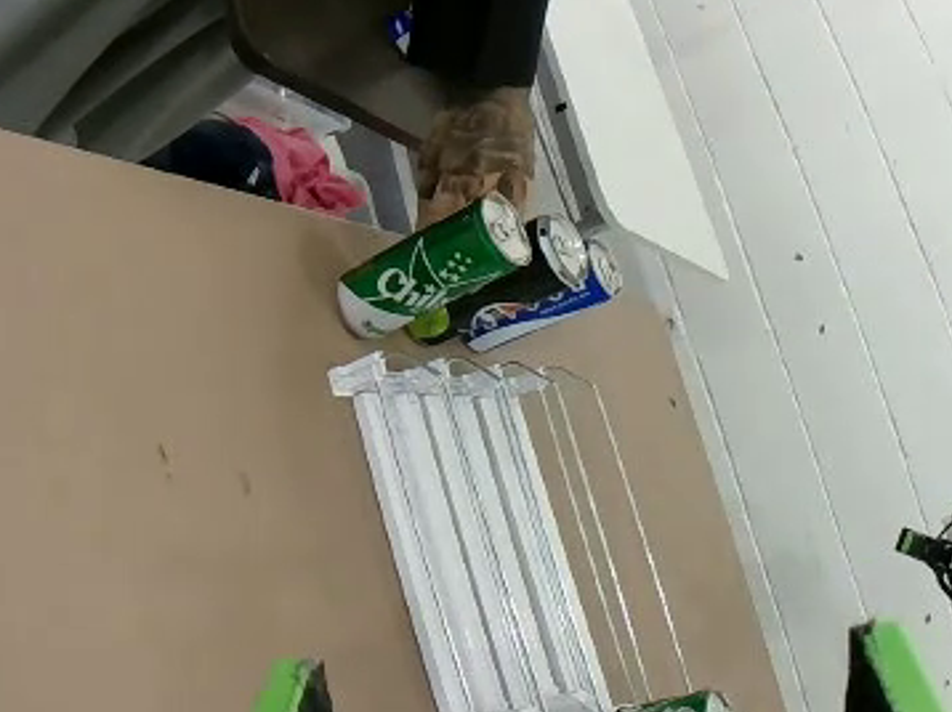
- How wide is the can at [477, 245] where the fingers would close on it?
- 4.7 centimeters
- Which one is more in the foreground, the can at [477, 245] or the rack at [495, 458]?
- the can
